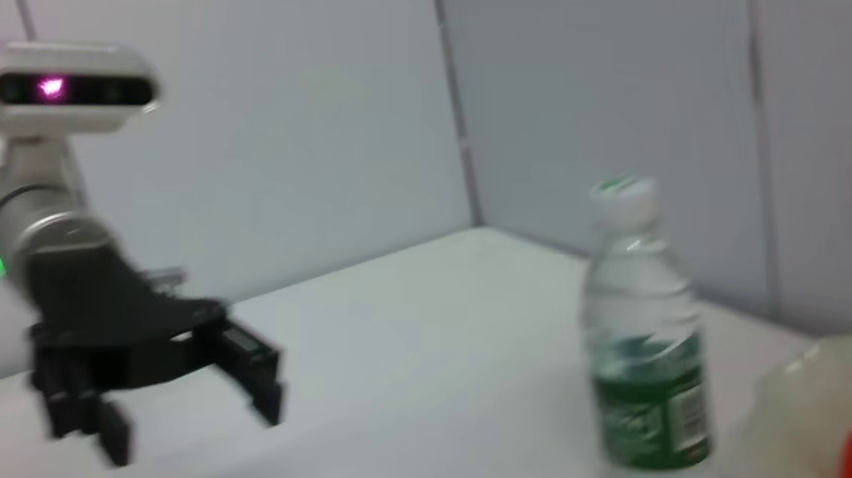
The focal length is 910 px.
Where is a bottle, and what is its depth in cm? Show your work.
Location: (639, 309)
Edge pixels: (589, 356), (701, 337)
Apparent size = sqrt((701 - 589)**2 + (356 - 337)**2) = 114 px
Actual size ~ 5.7 cm
Depth = focal length * actual size / apparent size = 910 * 5.7 / 114 = 45.5 cm
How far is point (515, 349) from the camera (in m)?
0.70
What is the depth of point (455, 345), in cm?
72.7
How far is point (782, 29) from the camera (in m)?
0.60
